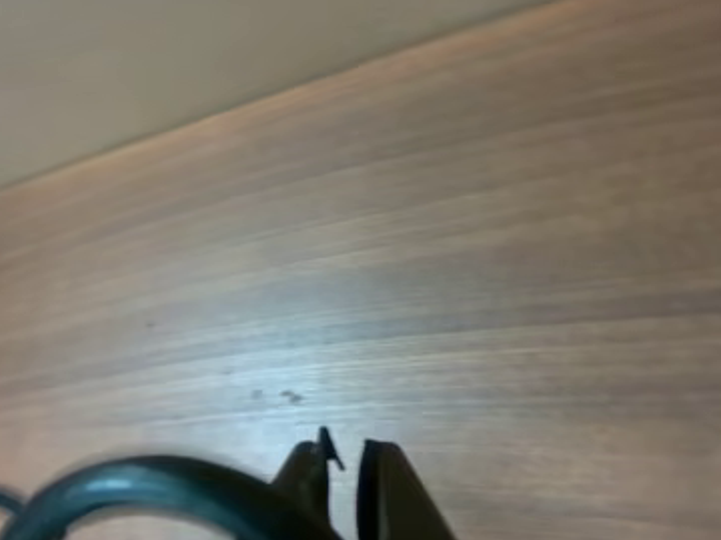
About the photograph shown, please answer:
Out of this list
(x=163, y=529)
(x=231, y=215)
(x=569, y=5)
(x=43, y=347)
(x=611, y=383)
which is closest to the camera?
(x=611, y=383)

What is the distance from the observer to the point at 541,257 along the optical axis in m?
0.387

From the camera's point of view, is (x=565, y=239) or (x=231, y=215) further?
(x=231, y=215)

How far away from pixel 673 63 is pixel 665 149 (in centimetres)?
5.8

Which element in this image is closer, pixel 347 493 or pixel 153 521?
pixel 347 493

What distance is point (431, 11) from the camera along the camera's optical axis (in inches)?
18.33

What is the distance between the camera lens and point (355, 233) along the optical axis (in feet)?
1.523

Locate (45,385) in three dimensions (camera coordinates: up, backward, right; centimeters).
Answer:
(-10.4, -58.7, -28.5)

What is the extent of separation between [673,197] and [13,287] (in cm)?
62.4

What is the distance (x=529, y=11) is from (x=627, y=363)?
0.257 meters

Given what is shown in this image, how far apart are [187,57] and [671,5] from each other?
1.189 feet

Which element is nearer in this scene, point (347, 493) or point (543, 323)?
point (543, 323)

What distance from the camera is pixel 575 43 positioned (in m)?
0.423

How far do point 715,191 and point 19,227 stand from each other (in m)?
0.672

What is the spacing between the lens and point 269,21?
19.00 inches

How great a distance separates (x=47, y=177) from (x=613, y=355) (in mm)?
623

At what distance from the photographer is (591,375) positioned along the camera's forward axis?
0.351 m

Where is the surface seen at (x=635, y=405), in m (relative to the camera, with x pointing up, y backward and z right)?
(-0.068, -0.335, 0.140)

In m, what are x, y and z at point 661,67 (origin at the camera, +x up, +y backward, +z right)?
(0.123, -0.386, 0.182)

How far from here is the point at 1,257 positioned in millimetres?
705

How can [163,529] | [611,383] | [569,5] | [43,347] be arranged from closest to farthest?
[611,383]
[569,5]
[163,529]
[43,347]

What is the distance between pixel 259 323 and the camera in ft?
1.582

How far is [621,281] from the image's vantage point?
359 millimetres
